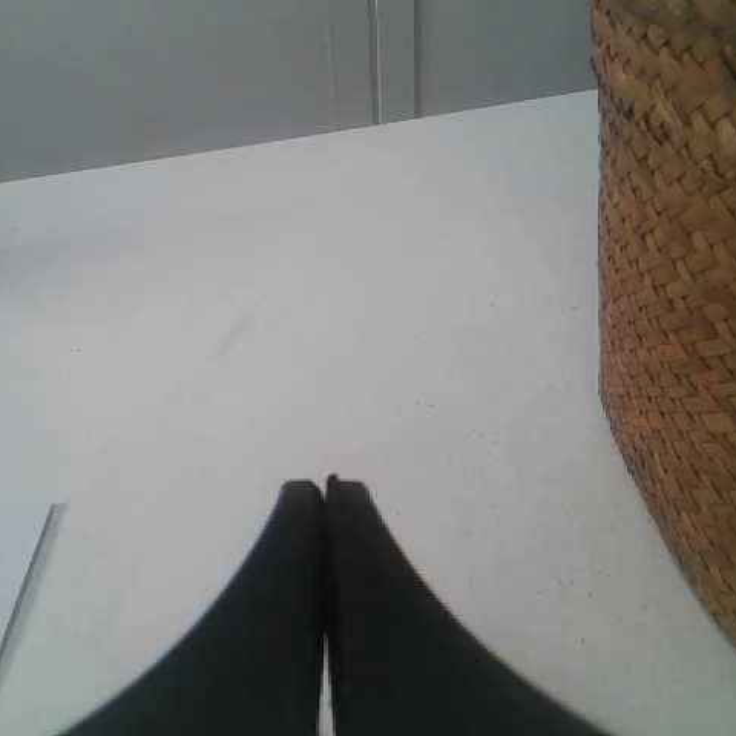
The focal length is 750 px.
What distance is the basket at (733, 422) from the robot's fingertips? Report lengths in centimeters. A rough figure will do.
16 cm.

